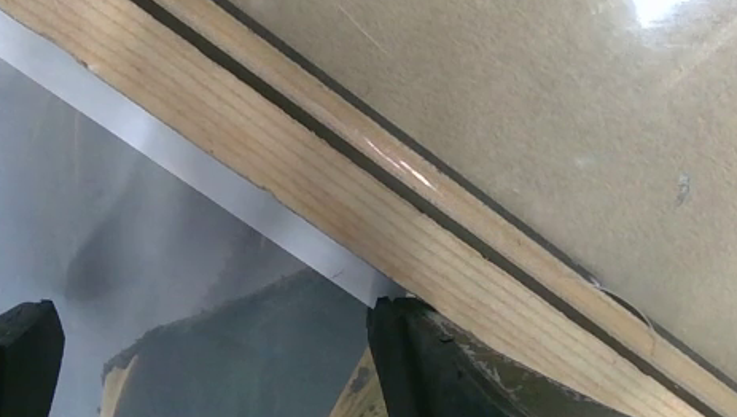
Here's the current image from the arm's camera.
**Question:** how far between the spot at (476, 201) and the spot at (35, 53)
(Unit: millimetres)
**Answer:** I get 93 mm.

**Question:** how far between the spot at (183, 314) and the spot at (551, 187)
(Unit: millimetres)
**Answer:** I get 85 mm.

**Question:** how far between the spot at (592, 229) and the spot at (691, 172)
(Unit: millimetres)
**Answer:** I get 21 mm.

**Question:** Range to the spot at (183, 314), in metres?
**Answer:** Roughly 0.155 m from the viewpoint.

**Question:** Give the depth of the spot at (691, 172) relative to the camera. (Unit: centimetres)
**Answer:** Its depth is about 14.6 cm.

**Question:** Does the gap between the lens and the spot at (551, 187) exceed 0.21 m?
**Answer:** No

